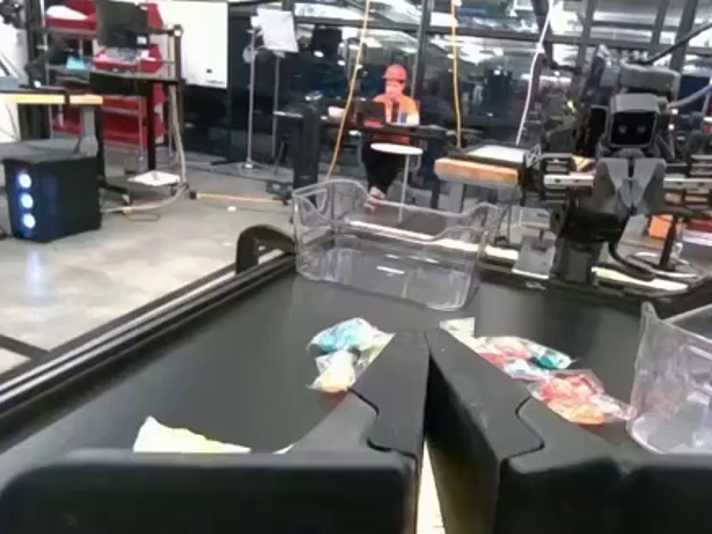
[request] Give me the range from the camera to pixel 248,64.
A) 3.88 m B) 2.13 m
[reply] A
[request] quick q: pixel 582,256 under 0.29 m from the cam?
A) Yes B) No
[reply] B
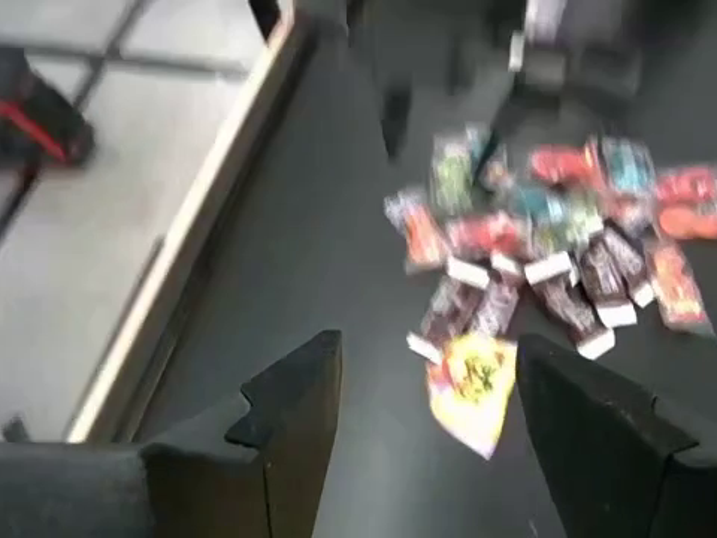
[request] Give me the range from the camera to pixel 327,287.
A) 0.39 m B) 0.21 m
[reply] A
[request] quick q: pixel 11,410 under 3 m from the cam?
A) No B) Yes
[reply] B
